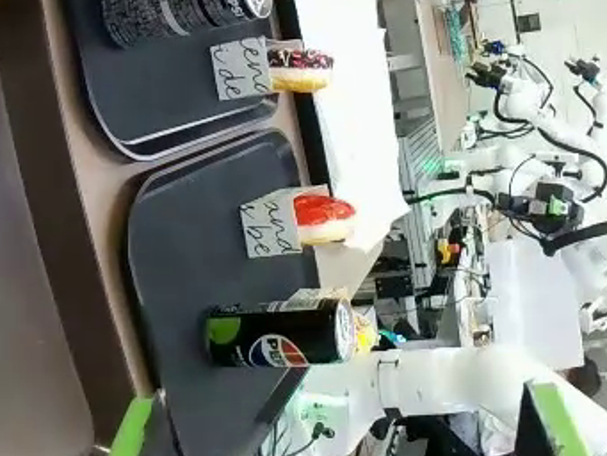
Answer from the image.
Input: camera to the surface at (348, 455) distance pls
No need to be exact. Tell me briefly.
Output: About 1.12 m from the camera.
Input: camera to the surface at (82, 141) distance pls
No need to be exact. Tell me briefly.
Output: About 0.40 m from the camera.
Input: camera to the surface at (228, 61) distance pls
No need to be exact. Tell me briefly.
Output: About 0.57 m from the camera.
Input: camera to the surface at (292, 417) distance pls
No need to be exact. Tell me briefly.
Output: About 1.04 m from the camera.
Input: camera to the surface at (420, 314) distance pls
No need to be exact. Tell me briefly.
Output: About 2.89 m from the camera.
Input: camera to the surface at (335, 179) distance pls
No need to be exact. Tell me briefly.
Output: About 0.78 m from the camera.
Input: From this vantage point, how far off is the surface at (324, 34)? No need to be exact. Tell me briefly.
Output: About 0.79 m.
